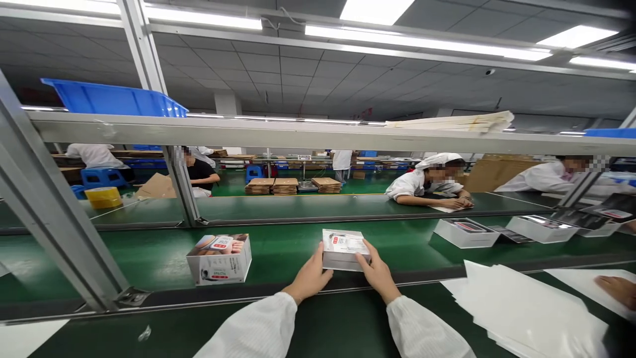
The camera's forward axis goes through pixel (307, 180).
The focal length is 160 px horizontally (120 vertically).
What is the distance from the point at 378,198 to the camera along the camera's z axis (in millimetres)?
1179

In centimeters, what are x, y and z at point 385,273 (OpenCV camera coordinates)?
(18.9, 30.1, 38.0)

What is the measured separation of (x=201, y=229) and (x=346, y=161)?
3071 mm

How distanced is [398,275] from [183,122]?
859 millimetres

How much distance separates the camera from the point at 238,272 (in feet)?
1.31

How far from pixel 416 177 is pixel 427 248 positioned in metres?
0.66

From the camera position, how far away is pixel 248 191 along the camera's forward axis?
3.07 m

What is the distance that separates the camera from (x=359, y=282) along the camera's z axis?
0.42 m

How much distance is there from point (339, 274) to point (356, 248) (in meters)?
0.11

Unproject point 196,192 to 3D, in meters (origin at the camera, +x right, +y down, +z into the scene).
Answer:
(-1.355, 0.207, 1.909)

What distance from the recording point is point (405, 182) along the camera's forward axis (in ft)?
3.62

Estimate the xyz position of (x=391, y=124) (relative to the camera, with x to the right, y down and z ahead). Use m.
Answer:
(0.244, -0.215, 0.457)

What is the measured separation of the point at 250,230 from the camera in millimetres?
672

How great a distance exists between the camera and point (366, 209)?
1.26 metres

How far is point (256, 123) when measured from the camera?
0.954ft

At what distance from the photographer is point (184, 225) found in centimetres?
67.8
